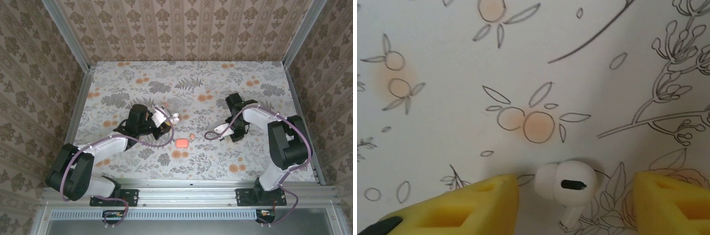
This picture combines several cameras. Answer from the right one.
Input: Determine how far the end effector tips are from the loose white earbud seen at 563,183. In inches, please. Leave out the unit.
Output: 0.2
